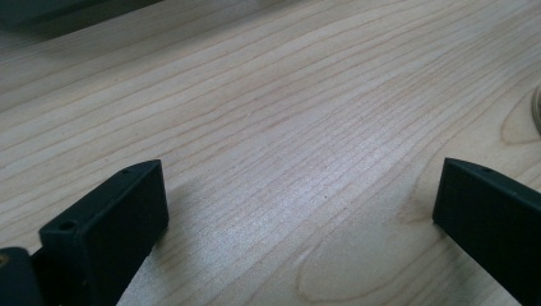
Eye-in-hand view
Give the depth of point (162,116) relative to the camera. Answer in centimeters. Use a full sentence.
Seen from the camera, point (162,116) lies at a depth of 13.9 cm.

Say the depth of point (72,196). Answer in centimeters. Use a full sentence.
Point (72,196) is at a depth of 12.1 cm.

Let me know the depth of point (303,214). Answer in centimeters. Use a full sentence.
Point (303,214) is at a depth of 11.7 cm.

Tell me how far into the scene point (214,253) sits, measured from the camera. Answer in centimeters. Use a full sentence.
Point (214,253) has a depth from the camera of 11.0 cm.

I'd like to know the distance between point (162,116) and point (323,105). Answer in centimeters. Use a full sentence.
Point (162,116) and point (323,105) sit about 8.1 cm from each other.

